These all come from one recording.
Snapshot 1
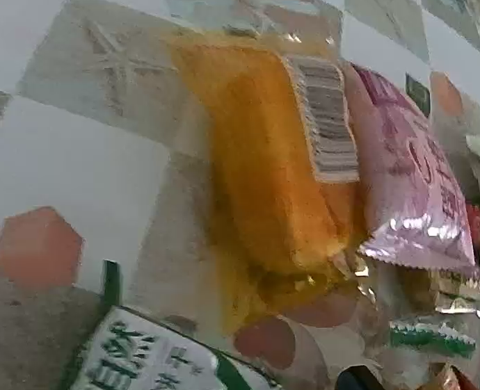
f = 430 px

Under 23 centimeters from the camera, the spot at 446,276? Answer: Yes.
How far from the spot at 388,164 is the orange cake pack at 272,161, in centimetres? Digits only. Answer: 4
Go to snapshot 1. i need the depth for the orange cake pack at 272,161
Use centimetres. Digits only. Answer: 13
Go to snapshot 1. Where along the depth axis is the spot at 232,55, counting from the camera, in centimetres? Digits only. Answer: 14
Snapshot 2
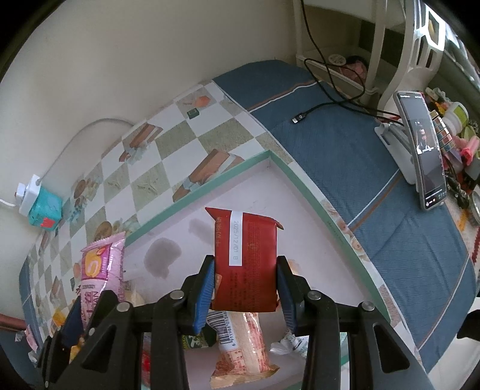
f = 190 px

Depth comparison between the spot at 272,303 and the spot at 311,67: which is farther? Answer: spot at 311,67
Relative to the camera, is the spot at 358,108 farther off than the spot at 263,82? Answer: No.
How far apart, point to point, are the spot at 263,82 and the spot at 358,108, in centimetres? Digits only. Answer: 19
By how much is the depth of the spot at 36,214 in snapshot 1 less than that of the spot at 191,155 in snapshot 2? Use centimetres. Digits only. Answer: 12
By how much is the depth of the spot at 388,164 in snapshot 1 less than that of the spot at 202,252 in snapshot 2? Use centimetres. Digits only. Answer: 6
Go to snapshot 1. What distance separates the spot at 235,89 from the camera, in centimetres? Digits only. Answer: 14
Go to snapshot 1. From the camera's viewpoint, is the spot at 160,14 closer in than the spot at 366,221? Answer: No.
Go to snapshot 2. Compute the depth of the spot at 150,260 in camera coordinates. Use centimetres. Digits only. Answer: 20
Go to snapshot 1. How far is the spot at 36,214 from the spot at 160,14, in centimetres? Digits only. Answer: 11
